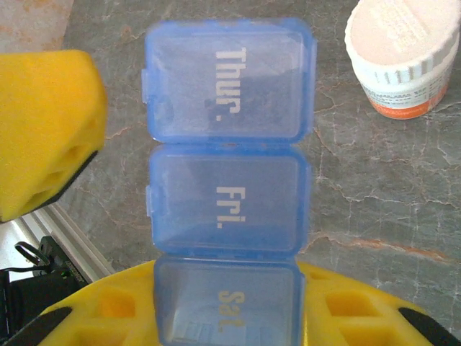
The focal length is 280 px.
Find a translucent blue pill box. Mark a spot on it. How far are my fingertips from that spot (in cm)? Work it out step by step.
Where the fingertips would meet: at (234, 276), depth ~ 9.3 cm
Translucent blue pill box: at (225, 81), depth ~ 6.5 cm
Ahead = object depth - fingertip depth = 6.5 - 9.3 = -2.8 cm
Right of the fingertips ~ -0.2 cm
Down from the fingertips ~ -5.6 cm
Straight-line distance = sqrt(ahead**2 + right**2 + down**2) = sqrt((-2.8)**2 + (-0.2)**2 + (-5.6)**2) = 6.3 cm
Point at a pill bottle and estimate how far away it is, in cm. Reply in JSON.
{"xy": [402, 42], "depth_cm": 11.2}
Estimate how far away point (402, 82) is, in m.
0.123
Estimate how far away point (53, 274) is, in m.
0.374
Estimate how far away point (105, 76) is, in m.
0.381
